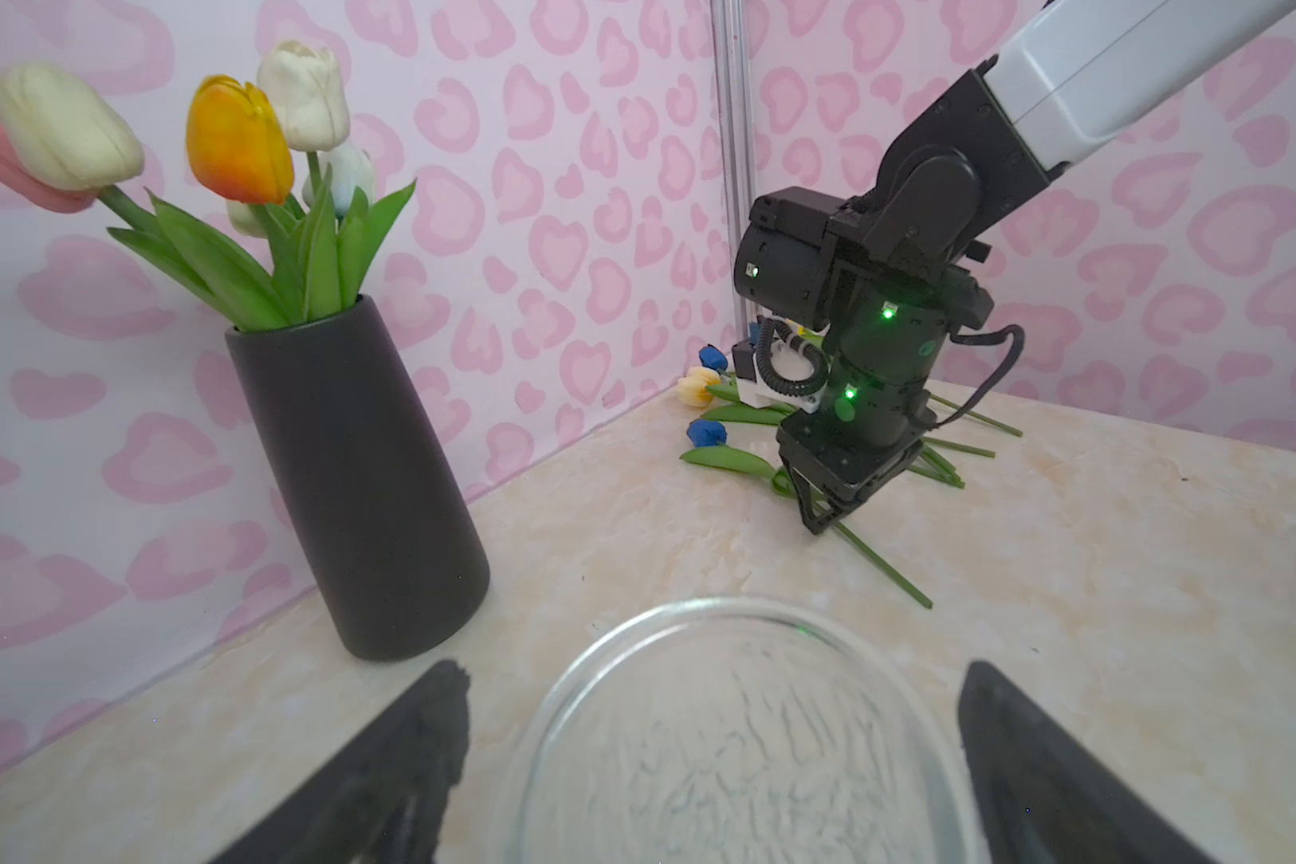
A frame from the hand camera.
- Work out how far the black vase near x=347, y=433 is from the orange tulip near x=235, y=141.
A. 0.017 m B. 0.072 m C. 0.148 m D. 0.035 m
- C
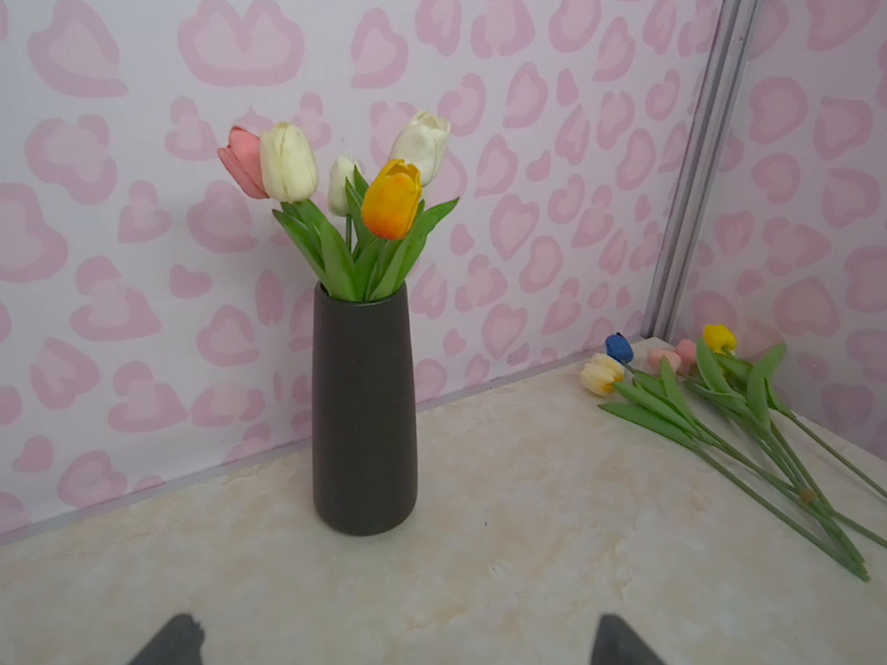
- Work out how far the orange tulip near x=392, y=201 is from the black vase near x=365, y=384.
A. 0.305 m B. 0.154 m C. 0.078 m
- B
